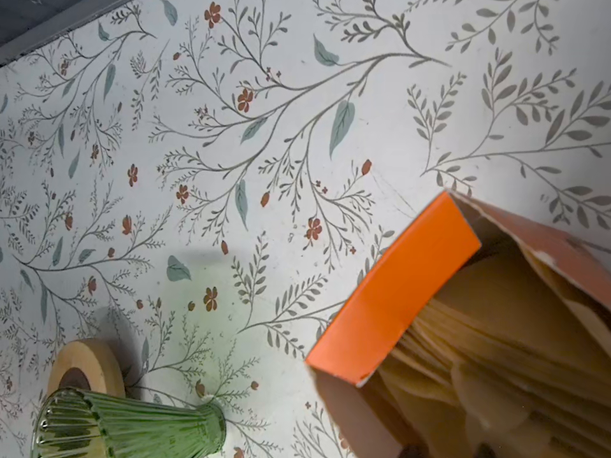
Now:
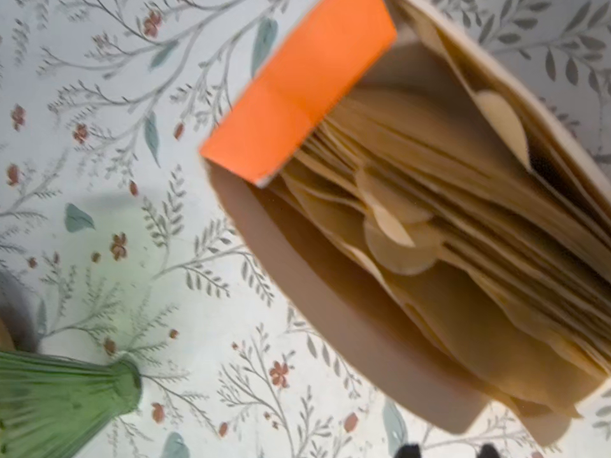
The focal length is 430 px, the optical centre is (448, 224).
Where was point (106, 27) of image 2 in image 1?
[207, 101]
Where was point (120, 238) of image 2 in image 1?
[211, 291]
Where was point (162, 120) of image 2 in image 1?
[251, 188]
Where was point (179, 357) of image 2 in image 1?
[259, 408]
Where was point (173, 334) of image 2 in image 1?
[254, 385]
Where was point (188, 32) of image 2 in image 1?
[275, 110]
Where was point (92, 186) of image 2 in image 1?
[190, 242]
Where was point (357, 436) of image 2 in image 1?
out of view
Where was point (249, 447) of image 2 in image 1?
out of view
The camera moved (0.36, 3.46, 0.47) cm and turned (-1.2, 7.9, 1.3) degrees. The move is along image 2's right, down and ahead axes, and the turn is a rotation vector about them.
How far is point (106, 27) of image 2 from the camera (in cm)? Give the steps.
Same point in image 1: (207, 101)
Lens distortion: small, but non-square pixels can throw off triangulation
Depth by eye ≈ 28.2 cm
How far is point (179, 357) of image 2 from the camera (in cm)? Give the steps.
Same point in image 1: (259, 408)
Lens distortion: small, but non-square pixels can throw off triangulation
Depth by eye ≈ 25.3 cm
